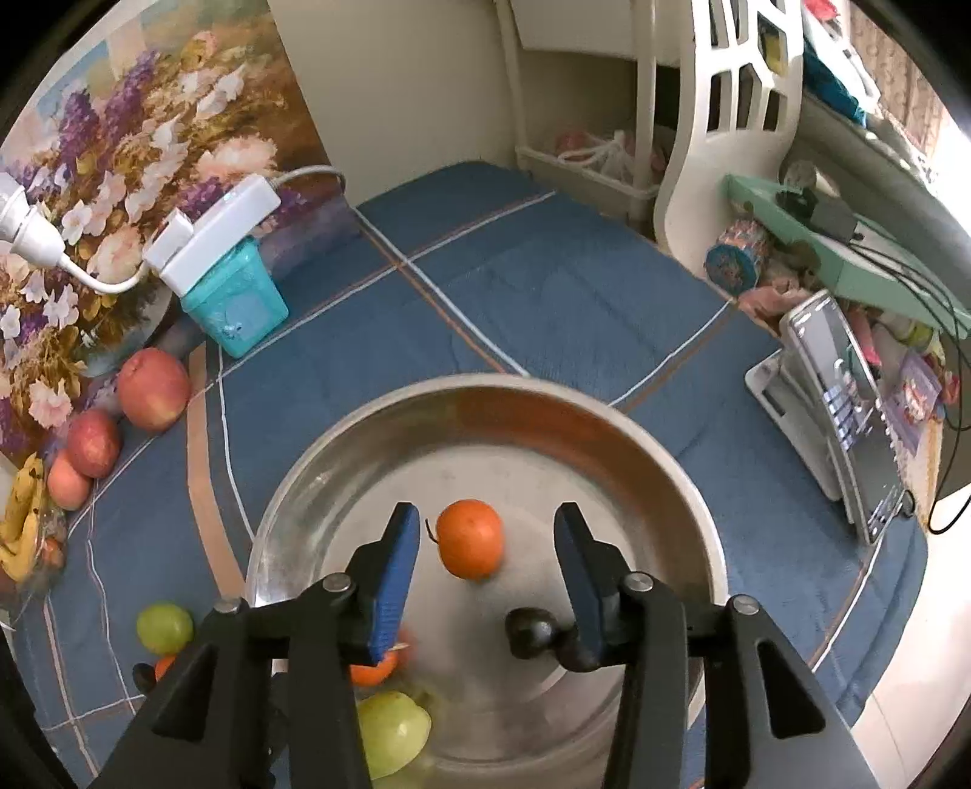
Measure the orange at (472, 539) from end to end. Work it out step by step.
Real span ≈ 3.1 cm
Endpoints: (438, 543), (503, 536)
Apparent span = √((503 - 438)² + (543 - 536)²) = 65 px
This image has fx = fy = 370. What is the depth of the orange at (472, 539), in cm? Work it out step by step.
Distance = focal length × real span / apparent span = 370 × 3.1 / 65 = 17.6 cm
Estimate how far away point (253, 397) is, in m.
0.25
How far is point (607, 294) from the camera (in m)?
0.26
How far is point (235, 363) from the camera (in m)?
0.28
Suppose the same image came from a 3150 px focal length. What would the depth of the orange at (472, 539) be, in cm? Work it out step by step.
Distance = focal length × real span / apparent span = 3150 × 3.1 / 65 = 150.2 cm
